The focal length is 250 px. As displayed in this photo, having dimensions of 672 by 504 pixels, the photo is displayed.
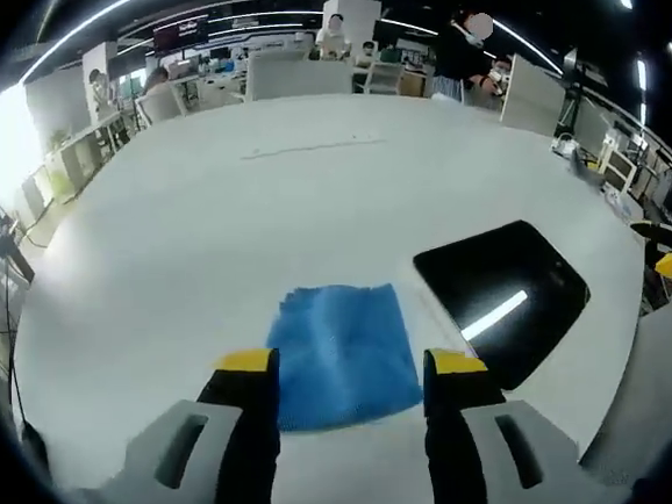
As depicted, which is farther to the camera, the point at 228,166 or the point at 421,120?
the point at 421,120

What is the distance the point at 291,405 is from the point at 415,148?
0.498 meters

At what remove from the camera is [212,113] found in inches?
30.02

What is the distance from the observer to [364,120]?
0.597 meters

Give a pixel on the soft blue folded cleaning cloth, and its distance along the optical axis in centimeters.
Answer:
(344, 350), 15.6 centimeters

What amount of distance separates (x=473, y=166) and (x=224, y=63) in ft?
14.457

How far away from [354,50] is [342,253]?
400.9cm

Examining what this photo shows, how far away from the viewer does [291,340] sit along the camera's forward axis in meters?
0.163

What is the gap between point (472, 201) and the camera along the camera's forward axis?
32.3 cm

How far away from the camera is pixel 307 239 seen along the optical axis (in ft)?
0.827

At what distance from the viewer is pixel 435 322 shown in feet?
0.606

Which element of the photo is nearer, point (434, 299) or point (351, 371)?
point (351, 371)

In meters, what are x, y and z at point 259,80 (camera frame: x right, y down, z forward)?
(-0.332, -0.731, 0.832)

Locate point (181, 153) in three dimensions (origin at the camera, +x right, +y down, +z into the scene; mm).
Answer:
(-365, -230, 466)

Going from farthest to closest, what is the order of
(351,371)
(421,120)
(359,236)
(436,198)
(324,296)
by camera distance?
(421,120)
(436,198)
(359,236)
(324,296)
(351,371)

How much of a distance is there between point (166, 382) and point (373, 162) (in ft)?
1.356

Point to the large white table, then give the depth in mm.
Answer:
(195, 209), 299 mm

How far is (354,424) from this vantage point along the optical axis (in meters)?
0.132

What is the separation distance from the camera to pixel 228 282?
21.6 cm
